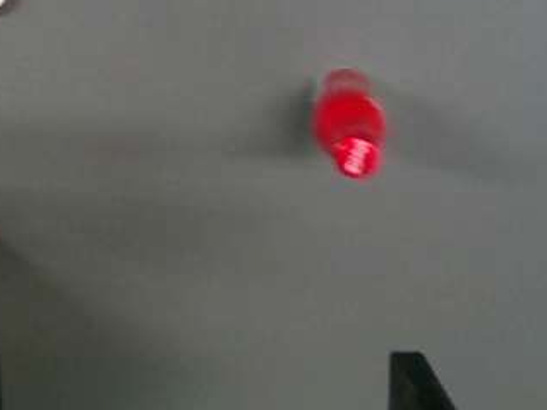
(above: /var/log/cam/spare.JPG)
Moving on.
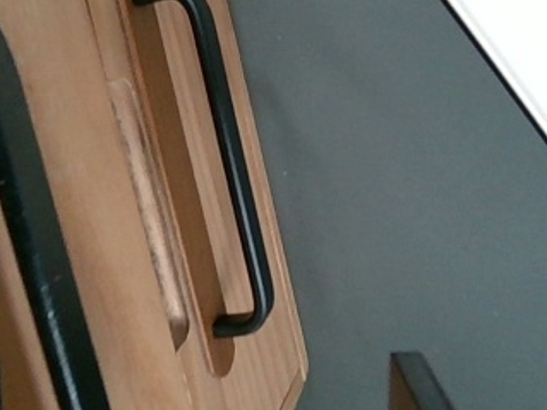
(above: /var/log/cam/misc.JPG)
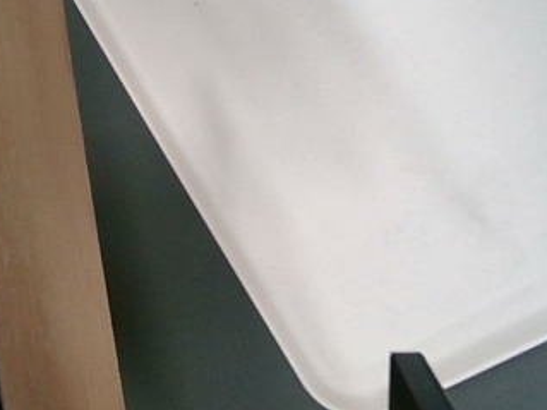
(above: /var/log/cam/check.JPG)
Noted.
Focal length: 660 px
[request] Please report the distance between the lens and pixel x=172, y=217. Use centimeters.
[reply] Estimated at 39.5 cm.
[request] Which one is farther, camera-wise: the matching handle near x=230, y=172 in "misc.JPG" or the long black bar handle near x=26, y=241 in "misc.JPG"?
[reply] It would be the matching handle.
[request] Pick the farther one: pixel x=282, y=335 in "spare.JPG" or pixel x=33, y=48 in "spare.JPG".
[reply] Pixel x=282, y=335 in "spare.JPG" is deeper.
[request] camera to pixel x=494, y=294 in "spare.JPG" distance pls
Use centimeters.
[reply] The depth is 65.6 cm.
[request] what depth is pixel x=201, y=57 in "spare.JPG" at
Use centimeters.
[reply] The depth is 58.2 cm.
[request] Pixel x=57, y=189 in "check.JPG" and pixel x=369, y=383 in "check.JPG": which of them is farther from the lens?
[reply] That's pixel x=369, y=383 in "check.JPG".
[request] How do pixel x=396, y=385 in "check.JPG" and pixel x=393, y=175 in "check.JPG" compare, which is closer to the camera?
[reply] Pixel x=396, y=385 in "check.JPG", it seems.
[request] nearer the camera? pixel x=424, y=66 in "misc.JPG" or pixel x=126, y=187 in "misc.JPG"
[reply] Pixel x=126, y=187 in "misc.JPG" is closest.
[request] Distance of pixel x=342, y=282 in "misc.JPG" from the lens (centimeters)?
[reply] About 44.9 cm from the camera.
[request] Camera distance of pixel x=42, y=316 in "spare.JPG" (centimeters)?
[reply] Its depth is about 68.5 cm.
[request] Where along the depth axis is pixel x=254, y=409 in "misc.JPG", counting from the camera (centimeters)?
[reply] 37.3 cm or so.
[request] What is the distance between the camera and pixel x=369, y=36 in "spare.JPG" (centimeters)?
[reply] About 57.2 cm from the camera.
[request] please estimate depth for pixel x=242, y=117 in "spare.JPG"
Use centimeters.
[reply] Close to 60.1 cm.
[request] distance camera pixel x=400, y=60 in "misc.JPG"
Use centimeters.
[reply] 39.2 cm.
